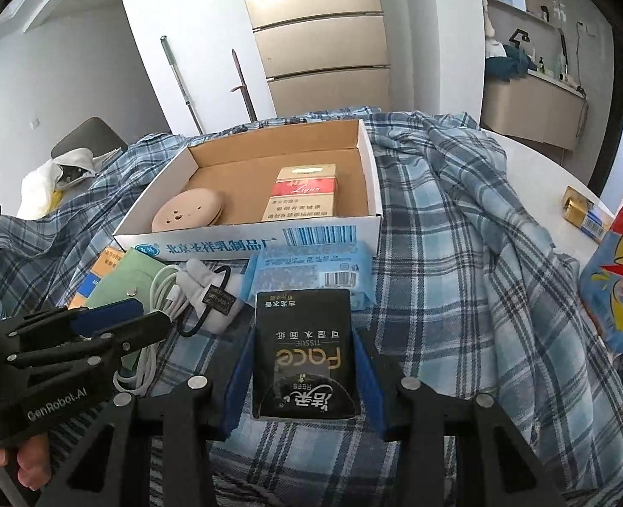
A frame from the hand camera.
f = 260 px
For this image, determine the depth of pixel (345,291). 125 millimeters.
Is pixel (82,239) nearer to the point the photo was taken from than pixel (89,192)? Yes.
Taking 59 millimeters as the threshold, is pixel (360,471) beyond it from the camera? Yes.
